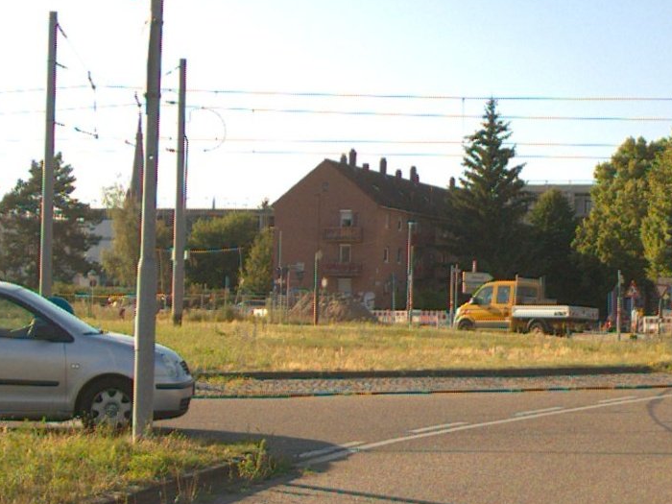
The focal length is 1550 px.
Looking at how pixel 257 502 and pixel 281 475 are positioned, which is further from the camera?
pixel 281 475

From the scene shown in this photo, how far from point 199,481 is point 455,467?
3.01m

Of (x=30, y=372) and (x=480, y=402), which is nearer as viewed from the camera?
(x=30, y=372)

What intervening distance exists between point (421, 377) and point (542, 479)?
11.1 meters

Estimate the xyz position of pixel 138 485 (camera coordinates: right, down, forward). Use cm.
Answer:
(-130, 147, 1035)

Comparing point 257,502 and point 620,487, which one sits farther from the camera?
point 620,487

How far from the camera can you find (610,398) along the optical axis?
21721 millimetres

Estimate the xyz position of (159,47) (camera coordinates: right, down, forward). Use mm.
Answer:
(-1446, -1602, 12929)

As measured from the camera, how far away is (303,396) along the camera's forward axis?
67.4 feet

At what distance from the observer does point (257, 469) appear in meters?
11.8

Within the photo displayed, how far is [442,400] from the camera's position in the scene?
67.6 feet

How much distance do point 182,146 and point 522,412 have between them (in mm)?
34960

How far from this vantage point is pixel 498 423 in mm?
17535

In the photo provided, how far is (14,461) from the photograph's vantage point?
9.41 meters

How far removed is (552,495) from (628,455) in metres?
3.42

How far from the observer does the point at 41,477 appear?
9.90 metres

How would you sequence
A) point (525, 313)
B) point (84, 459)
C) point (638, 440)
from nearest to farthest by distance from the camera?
point (84, 459) < point (638, 440) < point (525, 313)

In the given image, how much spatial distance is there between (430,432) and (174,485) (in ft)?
19.1

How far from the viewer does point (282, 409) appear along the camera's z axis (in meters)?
18.7

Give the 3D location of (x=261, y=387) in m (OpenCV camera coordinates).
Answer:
(-1.01, 1.76, 21.20)

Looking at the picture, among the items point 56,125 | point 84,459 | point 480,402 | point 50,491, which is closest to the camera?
point 50,491

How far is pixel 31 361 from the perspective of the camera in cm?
1479

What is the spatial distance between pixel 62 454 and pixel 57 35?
3514 cm
